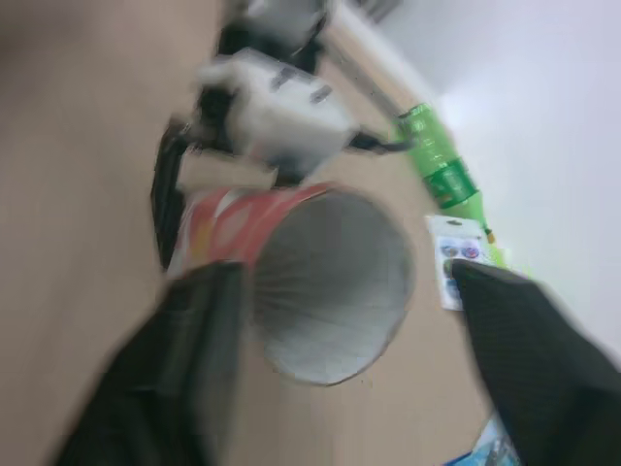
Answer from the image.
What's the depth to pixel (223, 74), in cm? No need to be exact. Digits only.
17
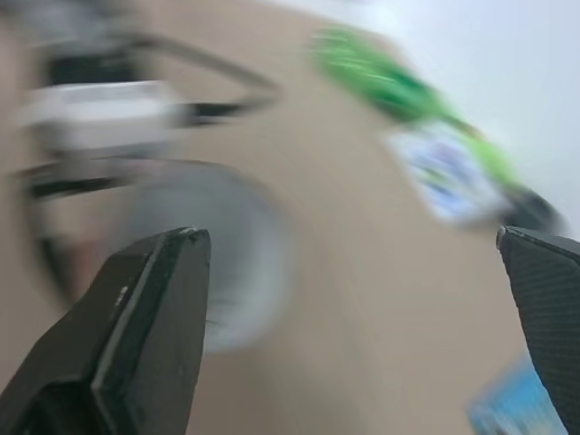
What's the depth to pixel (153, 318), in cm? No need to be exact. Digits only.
6
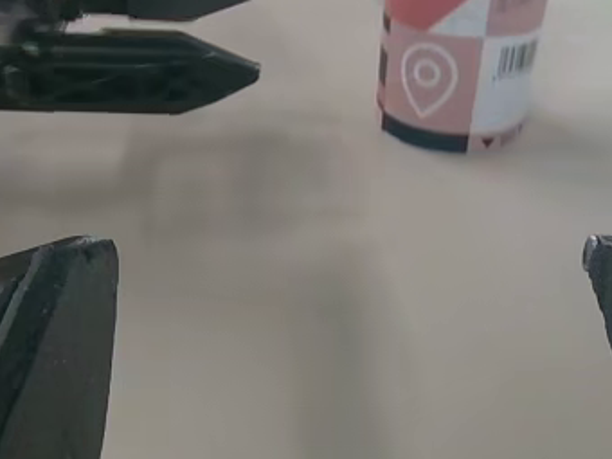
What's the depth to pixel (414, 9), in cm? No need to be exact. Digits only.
27
